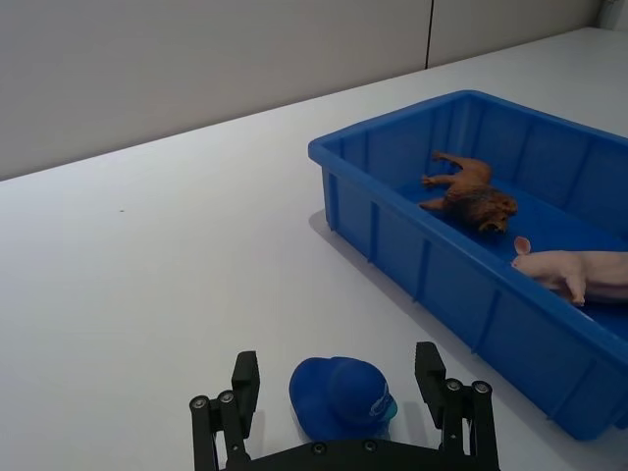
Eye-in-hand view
i need the depth for point (452,384)
a. 6.1 inches b. 12.7 inches
a. 6.1 inches
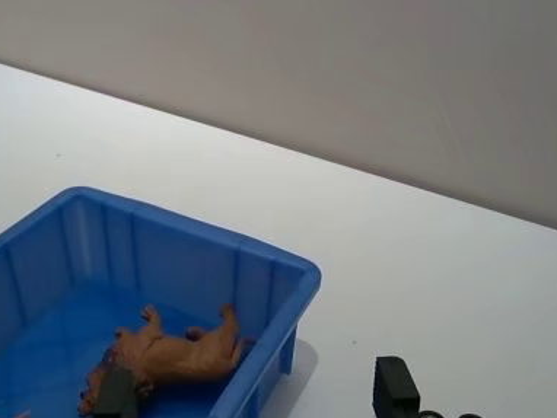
i need the depth for point (238,267)
a. 7.9 inches b. 13.3 inches c. 4.7 inches
b. 13.3 inches
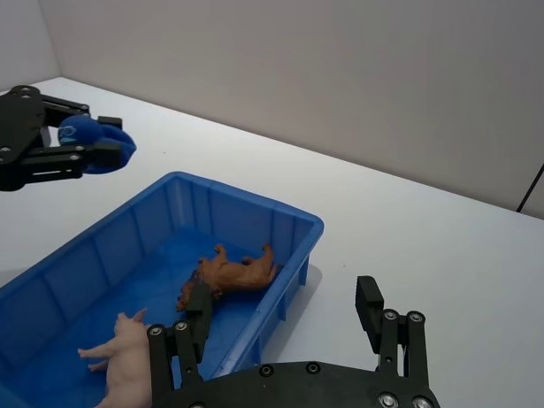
i need the depth for point (366,107)
a. 9.2 inches b. 20.0 inches c. 4.3 inches
b. 20.0 inches
